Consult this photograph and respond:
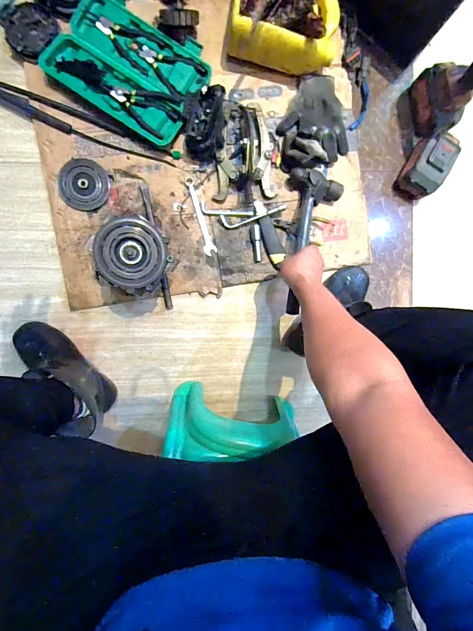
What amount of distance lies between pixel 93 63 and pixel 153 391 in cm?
71.6

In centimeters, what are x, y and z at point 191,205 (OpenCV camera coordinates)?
(-10.1, -24.5, 68.2)

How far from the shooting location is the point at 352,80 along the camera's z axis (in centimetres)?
71.9

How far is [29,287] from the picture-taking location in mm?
676

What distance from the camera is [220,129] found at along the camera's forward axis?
63.9 cm

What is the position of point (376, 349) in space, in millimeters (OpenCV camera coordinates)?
(167, 40, 363)

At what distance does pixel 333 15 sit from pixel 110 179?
0.584 m

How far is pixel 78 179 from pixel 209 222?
28.9 centimetres

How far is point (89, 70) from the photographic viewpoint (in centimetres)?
64.1

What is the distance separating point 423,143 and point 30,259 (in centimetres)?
93.5

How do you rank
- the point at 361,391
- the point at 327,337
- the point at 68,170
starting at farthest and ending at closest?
the point at 68,170 → the point at 327,337 → the point at 361,391

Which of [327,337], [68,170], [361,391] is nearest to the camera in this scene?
[361,391]

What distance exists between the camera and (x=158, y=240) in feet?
1.621

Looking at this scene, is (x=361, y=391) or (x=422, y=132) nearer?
(x=361, y=391)

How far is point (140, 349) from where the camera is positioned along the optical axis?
27.28 inches

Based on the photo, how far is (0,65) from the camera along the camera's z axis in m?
0.666

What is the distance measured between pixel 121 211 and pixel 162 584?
2.124ft

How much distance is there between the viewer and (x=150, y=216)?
67.5 cm

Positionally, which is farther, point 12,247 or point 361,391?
point 12,247

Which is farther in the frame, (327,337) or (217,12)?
(217,12)

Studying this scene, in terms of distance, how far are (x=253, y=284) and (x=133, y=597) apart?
21.78 inches

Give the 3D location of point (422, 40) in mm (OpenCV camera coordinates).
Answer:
(417, -616, 684)

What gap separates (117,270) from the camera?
0.488 meters
